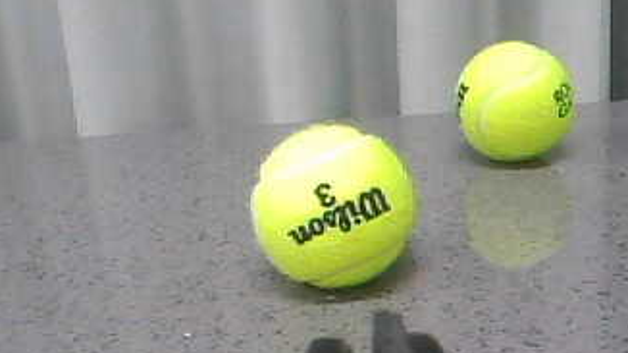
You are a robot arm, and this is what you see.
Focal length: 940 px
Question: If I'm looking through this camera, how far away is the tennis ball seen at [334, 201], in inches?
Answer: 14.3 inches

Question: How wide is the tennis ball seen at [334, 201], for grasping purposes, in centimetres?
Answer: 6.3 centimetres

